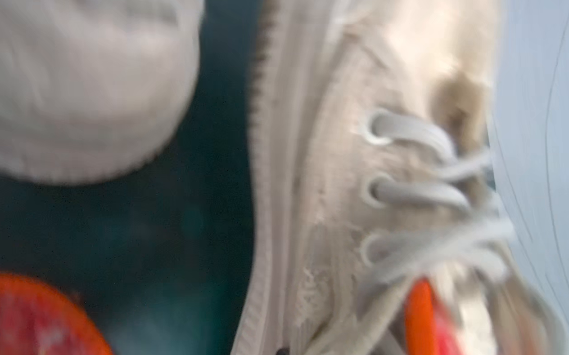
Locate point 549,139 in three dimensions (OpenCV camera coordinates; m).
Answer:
(0.326, -0.043, 0.361)

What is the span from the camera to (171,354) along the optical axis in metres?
0.13

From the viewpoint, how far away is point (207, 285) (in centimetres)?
14.2

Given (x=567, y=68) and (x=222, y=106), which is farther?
(x=567, y=68)

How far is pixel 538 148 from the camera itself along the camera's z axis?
370 mm

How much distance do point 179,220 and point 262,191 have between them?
0.179 ft

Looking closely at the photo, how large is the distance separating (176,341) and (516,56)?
467mm

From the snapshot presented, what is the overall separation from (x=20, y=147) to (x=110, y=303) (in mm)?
60

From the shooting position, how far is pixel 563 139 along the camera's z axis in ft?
1.15

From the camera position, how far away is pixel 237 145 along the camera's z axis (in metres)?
0.16

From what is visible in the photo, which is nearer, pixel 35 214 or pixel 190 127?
pixel 35 214

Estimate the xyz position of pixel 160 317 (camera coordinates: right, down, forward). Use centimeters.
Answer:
(-5.3, 5.7, 12.8)

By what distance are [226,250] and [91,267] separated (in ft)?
0.18

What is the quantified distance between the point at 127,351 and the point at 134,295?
0.069 ft

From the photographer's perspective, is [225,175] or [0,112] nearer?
[0,112]

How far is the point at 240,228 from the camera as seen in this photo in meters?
0.15

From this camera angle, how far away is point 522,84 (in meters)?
0.38

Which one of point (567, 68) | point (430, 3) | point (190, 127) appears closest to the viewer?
point (430, 3)

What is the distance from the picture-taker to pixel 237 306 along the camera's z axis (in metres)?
0.15

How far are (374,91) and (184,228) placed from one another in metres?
0.10

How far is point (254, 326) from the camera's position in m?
0.11

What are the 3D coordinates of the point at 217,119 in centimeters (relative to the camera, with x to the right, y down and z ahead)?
(-3.3, -2.6, 15.5)

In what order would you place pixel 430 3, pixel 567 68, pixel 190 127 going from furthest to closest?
pixel 567 68
pixel 190 127
pixel 430 3
